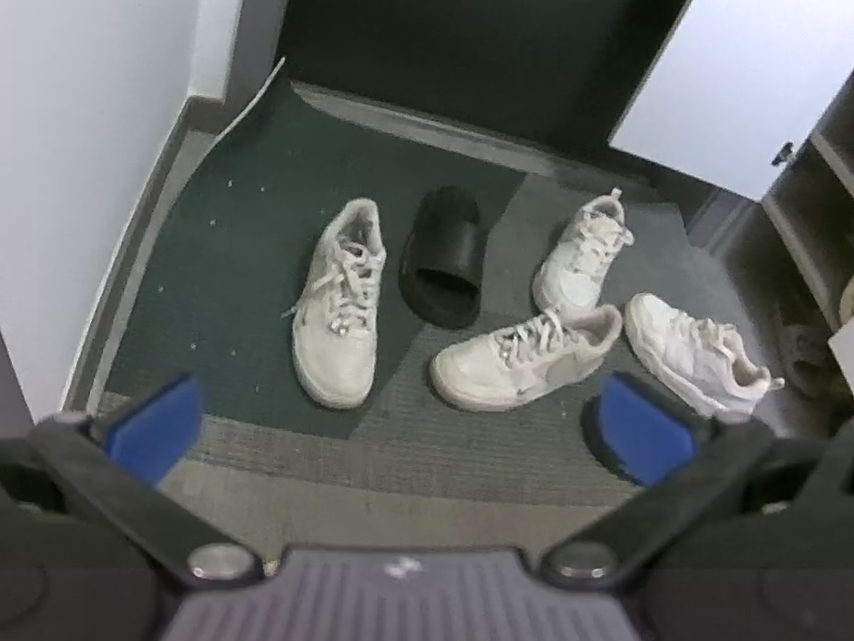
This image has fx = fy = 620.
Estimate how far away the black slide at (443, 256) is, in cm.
90.7
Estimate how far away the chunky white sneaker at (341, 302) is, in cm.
78.1
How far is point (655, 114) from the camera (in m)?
1.00
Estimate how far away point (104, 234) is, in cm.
62.5
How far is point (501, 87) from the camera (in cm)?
119.6
